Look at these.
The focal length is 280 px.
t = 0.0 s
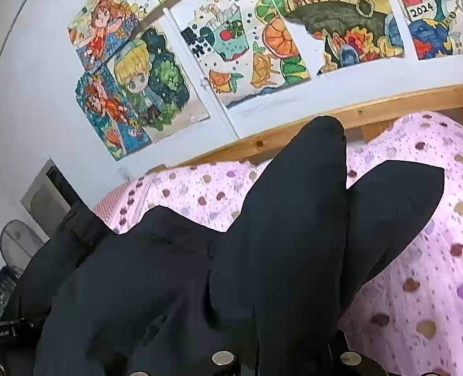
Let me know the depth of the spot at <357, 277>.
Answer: 0.115 meters
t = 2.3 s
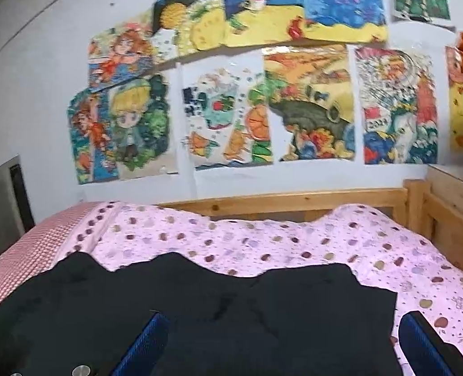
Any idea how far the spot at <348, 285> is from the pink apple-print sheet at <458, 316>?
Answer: 0.151 meters
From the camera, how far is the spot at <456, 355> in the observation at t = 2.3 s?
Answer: 0.052 meters
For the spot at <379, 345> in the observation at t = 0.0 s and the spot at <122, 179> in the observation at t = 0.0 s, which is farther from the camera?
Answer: The spot at <122, 179> in the observation at t = 0.0 s
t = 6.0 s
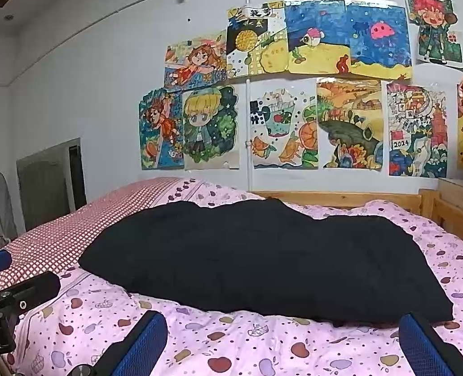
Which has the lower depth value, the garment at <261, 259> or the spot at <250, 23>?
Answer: The garment at <261, 259>
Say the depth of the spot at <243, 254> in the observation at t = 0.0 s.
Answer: 0.155 meters
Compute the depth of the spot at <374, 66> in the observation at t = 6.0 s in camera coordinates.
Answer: 0.891 meters
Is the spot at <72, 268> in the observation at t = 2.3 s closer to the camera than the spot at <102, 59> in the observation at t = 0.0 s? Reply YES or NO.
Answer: YES
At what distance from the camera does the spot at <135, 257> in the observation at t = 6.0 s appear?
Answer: 0.365 meters
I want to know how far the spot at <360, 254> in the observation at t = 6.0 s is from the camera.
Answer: 0.311 meters
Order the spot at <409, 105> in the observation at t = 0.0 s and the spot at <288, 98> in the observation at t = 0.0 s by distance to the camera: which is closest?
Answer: The spot at <409, 105> in the observation at t = 0.0 s
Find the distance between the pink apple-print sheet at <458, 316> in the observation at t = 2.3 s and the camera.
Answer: 0.213 meters
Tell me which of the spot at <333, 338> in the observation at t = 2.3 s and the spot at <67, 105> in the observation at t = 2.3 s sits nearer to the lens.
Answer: The spot at <333, 338> in the observation at t = 2.3 s
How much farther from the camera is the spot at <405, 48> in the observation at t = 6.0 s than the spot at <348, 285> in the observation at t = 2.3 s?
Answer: 0.581 meters
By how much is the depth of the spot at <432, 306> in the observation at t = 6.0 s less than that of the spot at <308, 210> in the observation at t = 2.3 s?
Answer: 0.564 meters
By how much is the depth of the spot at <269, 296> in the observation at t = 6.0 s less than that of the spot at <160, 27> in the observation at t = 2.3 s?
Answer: 0.524 meters
